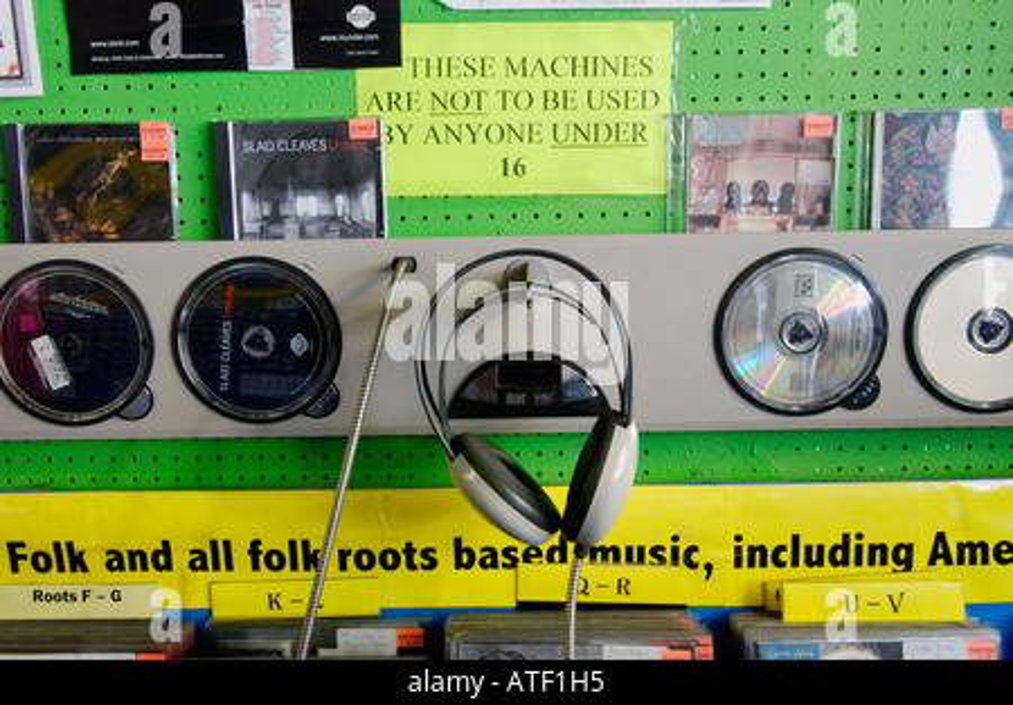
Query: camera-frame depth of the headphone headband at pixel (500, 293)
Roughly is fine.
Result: 639 millimetres.
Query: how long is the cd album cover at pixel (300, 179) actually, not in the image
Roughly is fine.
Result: 127 millimetres.
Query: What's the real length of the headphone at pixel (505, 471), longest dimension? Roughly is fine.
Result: 209 millimetres.
